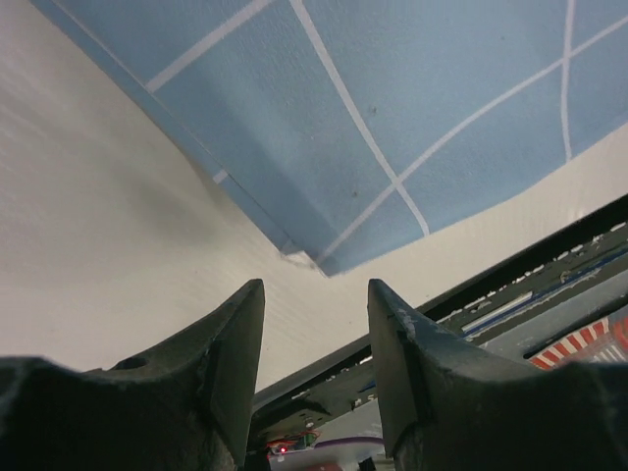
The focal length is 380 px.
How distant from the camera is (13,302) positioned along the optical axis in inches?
5.83

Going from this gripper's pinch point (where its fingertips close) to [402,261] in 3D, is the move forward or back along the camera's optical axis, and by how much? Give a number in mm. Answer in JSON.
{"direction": "forward", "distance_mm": 76}

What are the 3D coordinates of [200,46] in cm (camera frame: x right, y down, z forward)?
(-3.2, -5.1, 10.2)

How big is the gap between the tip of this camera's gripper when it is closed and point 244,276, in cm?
4.9

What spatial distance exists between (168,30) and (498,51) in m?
0.110

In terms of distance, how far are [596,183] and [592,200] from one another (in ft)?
0.067

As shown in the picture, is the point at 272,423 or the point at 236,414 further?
the point at 272,423

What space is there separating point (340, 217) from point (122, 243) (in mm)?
91

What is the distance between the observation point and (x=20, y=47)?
0.090 metres

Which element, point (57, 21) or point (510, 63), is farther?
point (510, 63)

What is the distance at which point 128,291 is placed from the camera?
0.165m

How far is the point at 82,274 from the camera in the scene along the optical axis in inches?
5.87

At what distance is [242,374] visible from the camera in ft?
0.338

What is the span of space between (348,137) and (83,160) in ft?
0.288

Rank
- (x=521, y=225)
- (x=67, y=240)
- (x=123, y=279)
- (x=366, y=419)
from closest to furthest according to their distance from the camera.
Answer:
(x=67, y=240) → (x=123, y=279) → (x=521, y=225) → (x=366, y=419)

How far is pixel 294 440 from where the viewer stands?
1.323ft

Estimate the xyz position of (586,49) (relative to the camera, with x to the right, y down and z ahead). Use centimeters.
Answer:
(10.4, -7.2, 14.8)

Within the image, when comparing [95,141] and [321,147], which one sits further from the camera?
[321,147]

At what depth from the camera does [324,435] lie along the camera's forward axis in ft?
1.487

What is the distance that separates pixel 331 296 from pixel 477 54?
146 mm

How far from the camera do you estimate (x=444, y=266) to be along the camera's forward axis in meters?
0.249

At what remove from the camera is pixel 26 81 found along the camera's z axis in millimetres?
95

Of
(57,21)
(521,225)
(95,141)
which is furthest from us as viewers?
(521,225)

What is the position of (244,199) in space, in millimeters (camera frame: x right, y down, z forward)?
(-29, -13, 145)

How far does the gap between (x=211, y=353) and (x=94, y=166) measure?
77mm

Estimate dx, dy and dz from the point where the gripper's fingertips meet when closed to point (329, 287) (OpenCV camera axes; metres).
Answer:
(0.008, 0.011, 0.070)

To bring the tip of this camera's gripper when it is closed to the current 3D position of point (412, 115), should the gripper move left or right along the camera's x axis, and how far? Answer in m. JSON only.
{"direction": "right", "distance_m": 0.037}
